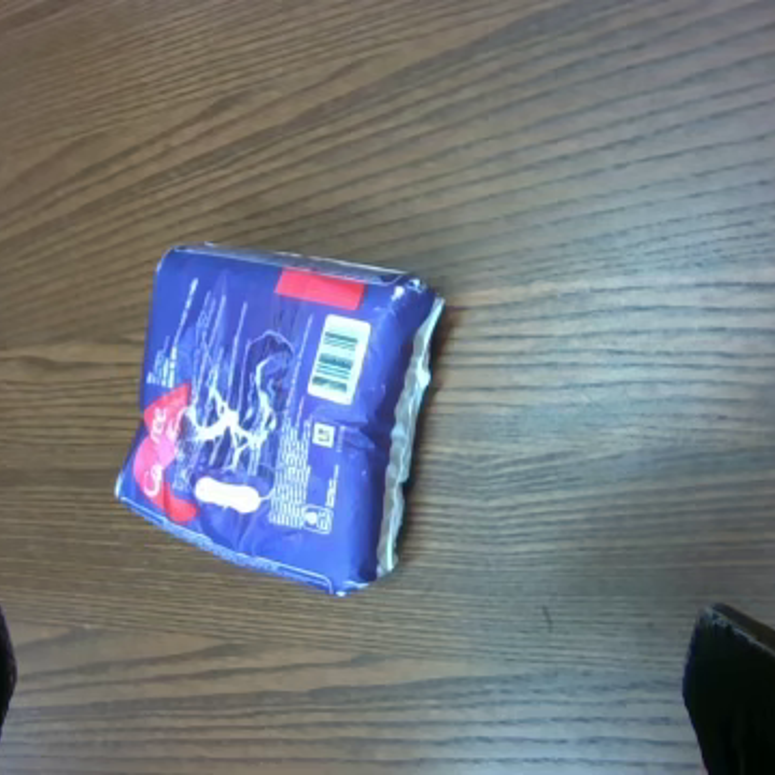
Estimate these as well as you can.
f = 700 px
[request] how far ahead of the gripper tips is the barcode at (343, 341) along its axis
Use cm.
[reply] 18.7 centimeters
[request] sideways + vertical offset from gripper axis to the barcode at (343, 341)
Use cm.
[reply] 0.2 centimeters left, then 2.8 centimeters down
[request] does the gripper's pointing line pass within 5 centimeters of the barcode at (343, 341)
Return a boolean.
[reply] True
